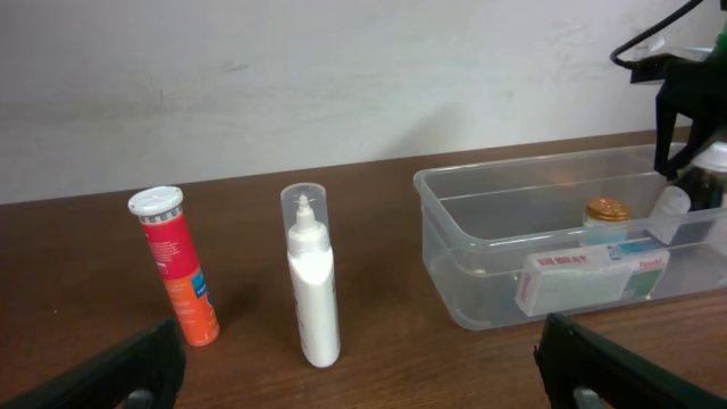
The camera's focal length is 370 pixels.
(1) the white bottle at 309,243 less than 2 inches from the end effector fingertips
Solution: no
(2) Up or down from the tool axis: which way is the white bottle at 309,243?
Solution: down
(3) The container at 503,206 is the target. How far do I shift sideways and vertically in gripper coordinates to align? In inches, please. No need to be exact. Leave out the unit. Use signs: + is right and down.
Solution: [6, 4]
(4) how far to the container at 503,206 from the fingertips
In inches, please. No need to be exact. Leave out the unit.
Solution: 13
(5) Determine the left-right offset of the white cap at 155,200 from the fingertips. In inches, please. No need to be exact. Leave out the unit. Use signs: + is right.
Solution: -6
